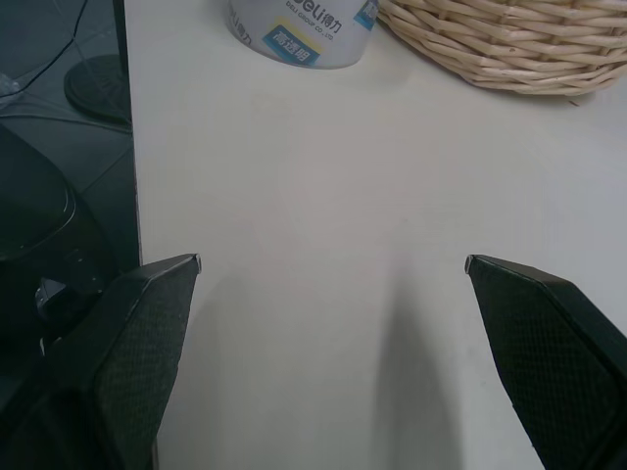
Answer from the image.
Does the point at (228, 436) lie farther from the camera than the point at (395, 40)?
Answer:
No
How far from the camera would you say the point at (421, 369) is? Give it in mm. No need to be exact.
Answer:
115
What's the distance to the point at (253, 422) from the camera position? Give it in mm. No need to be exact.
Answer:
97
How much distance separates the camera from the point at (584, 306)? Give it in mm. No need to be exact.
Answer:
66
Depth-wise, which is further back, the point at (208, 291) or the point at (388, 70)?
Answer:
point at (388, 70)
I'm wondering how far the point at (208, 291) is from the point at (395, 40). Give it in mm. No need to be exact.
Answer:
218
